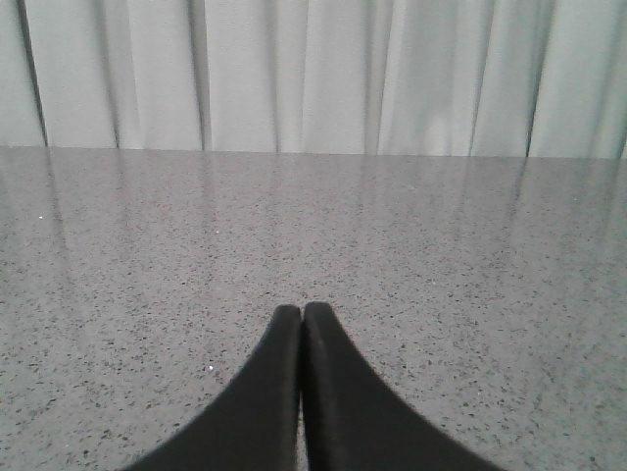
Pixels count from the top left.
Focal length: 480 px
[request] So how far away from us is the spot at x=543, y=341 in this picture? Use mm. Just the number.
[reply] 315
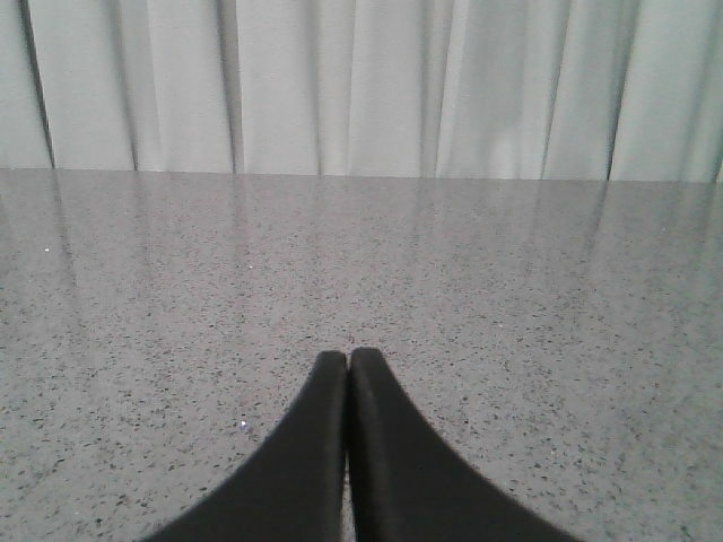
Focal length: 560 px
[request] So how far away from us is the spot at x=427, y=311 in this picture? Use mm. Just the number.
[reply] 402
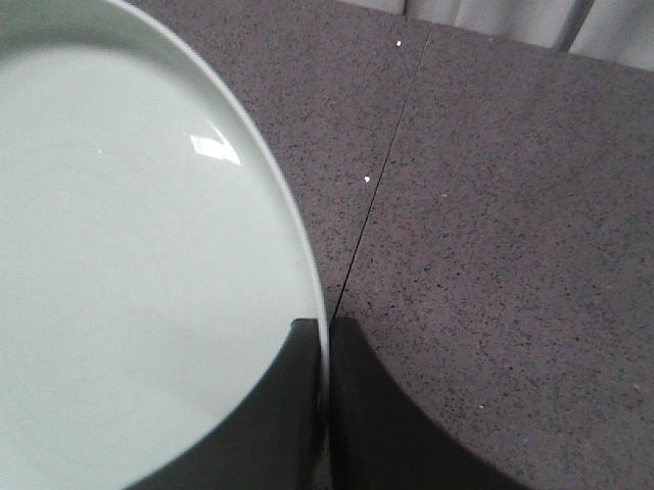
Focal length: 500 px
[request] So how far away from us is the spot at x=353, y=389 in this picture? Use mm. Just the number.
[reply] 84
